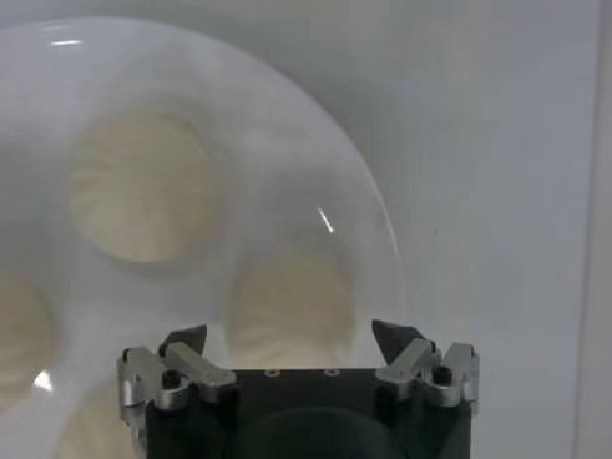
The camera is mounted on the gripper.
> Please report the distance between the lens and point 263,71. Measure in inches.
9.0 in
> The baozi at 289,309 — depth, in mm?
252 mm
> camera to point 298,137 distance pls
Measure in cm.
24.1 cm
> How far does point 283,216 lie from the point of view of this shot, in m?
0.250 m
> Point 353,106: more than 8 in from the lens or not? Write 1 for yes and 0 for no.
1
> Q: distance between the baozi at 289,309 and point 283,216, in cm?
5.7 cm
